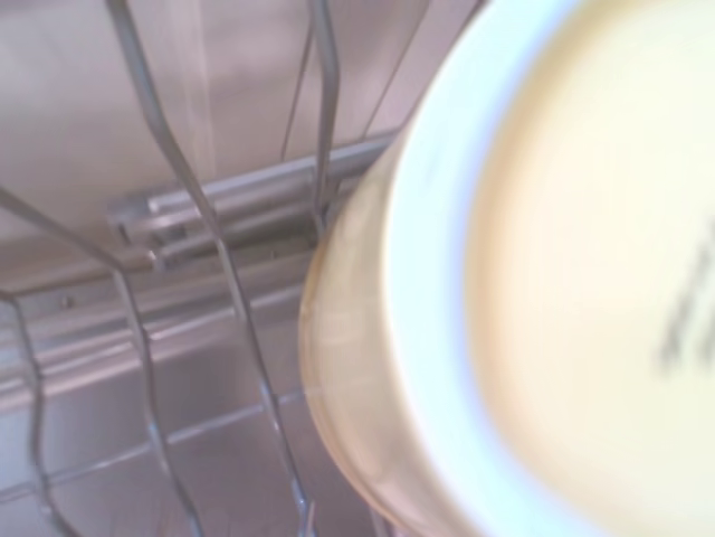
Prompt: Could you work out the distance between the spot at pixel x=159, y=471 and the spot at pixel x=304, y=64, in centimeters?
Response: Around 28.6 cm.

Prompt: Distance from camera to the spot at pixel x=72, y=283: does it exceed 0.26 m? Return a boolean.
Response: True

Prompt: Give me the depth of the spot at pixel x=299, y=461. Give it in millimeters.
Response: Close to 472 mm.

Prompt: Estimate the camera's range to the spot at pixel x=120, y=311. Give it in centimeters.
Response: I'd say 45.1 cm.

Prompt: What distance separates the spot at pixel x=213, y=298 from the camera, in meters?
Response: It's about 0.471 m away.

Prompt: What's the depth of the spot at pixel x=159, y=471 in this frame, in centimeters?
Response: It's about 45.3 cm away.

